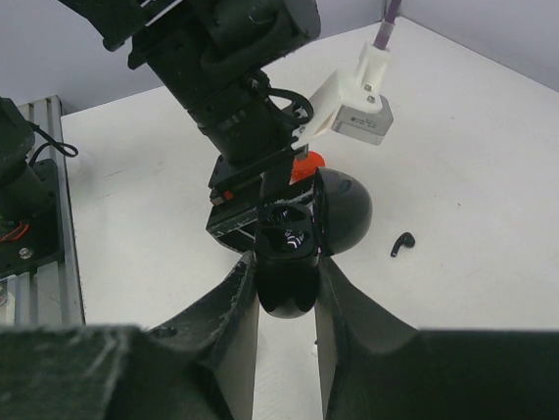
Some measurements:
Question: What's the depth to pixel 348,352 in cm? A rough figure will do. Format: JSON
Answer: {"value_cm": 7}

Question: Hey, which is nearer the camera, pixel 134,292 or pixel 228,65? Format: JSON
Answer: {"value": "pixel 228,65"}

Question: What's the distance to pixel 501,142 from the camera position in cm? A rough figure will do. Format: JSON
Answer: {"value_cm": 49}

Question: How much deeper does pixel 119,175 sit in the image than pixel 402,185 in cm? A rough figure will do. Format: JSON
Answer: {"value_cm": 7}

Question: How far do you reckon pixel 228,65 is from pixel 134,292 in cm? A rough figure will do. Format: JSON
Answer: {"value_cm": 26}

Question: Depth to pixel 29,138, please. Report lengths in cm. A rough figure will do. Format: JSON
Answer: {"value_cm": 44}

